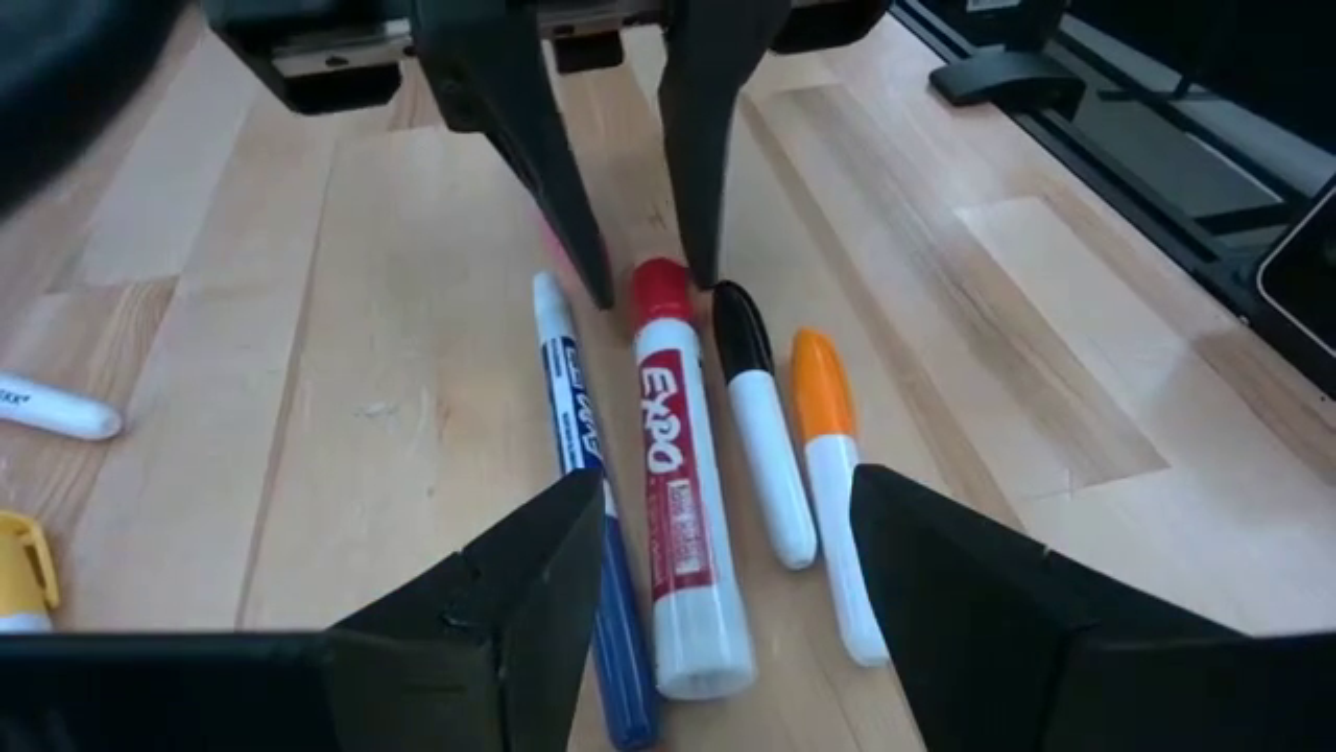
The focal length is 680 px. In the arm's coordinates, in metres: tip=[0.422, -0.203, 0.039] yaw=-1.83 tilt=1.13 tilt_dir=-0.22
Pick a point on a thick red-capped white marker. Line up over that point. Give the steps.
Thick red-capped white marker: pixel (679, 521)
Where the gripper would land: (737, 588)
Offset right in the image ~ -0.011 m
Offset up in the image ~ 0.015 m
Image right, in the arm's axes = (cos(yaw), sin(yaw)) = (cos(-1.83), sin(-1.83)) = (-0.256, -0.967)
Image up, in the arm's axes = (-sin(yaw), cos(yaw)) = (0.967, -0.256)
Move = offset right * image right + offset up * image up = -0.011 * (-0.256, -0.967) + 0.015 * (0.967, -0.256) = (0.017, 0.007) m
New position = tip + move = (0.422, -0.203) + (0.017, 0.007) = (0.439, -0.196) m
Length of the move = sqrt(0.017**2 + 0.007**2) = 0.018 m
Lined up already (within 0.02 m)? 0.018 < 0.02, so yes
